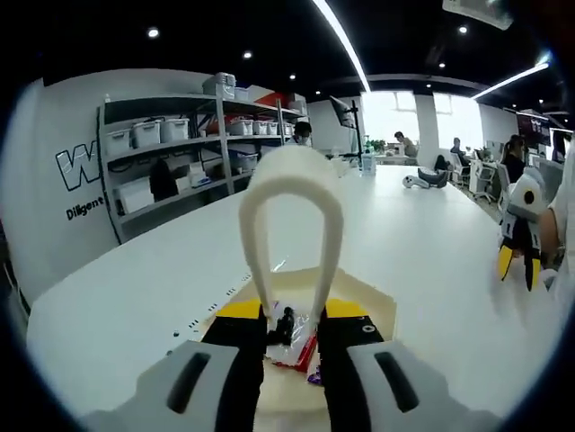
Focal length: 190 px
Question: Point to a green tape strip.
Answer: No green tape strip in view, so I can't say.

Question: Determine whether the spot at (242, 102) is positioned at a distance of less than 1m from the camera. Answer yes or no.
Answer: no

Question: how far between the spot at (262, 112) and the cream tray near (368, 297)
Reply in plain English.
Answer: 3.60m

